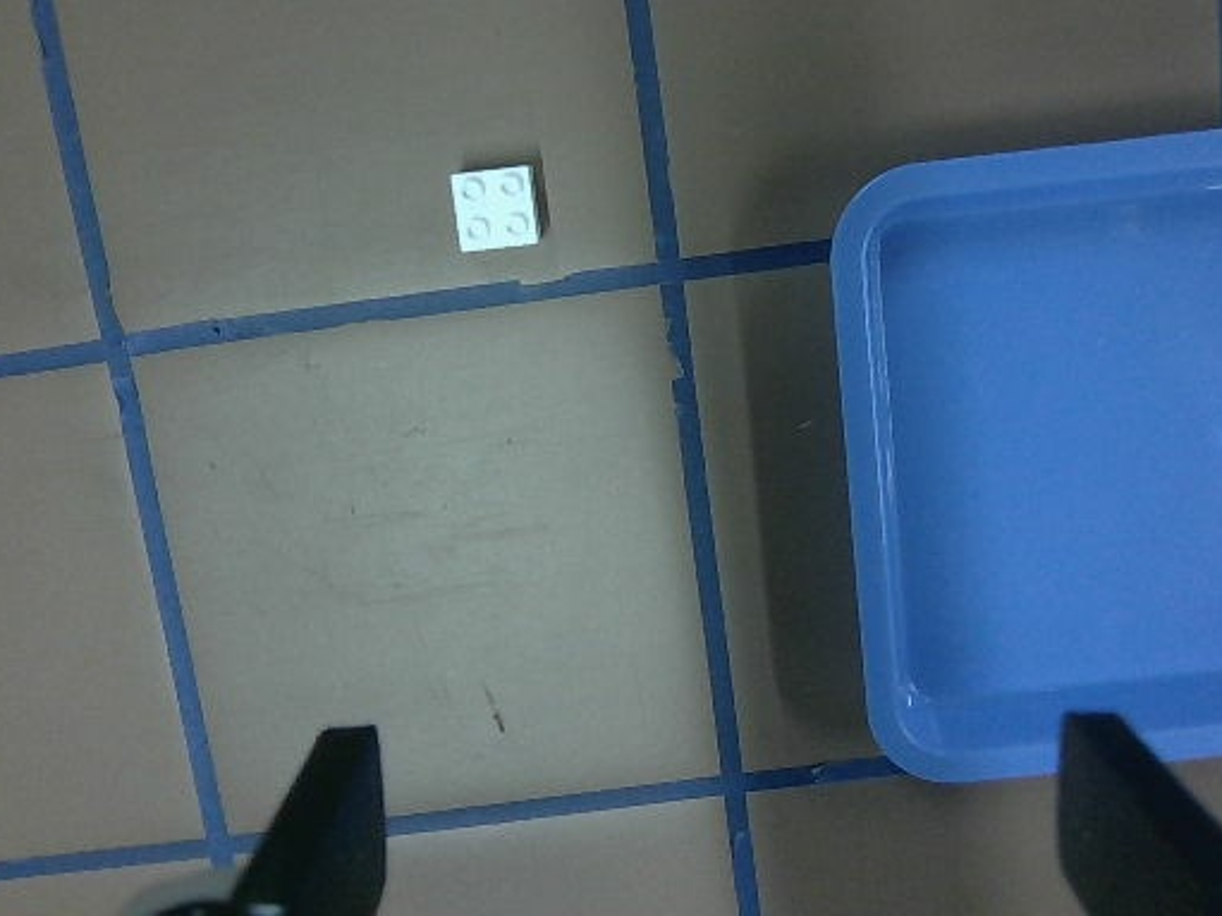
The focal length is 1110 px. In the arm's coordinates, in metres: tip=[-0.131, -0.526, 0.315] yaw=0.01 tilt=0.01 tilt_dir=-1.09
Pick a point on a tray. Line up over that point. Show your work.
Tray: at (1122, 462)
Going straight down, the gripper lands at: (656, 388)
Gap right in the picture ≈ 0.203 m
Gap up in the picture ≈ -0.036 m
Picture right, in the arm's axes = (cos(yaw), sin(yaw)) = (cos(0.01), sin(0.01)) = (1.000, 0.010)
Picture up, in the arm's axes = (-sin(yaw), cos(yaw)) = (-0.010, 1.000)
Move = gap right × picture right + gap up × picture up = 0.203 × (1.000, 0.010) + (-0.036) × (-0.010, 1.000) = (0.203, -0.034) m
New position = tip + move = (-0.131, -0.526) + (0.203, -0.034) = (0.072, -0.560) m
Distance to move = √(0.203² + (-0.034)²) = 0.206 m
Lined up already (within 0.02 m)? 0.206 ≥ 0.02, so no
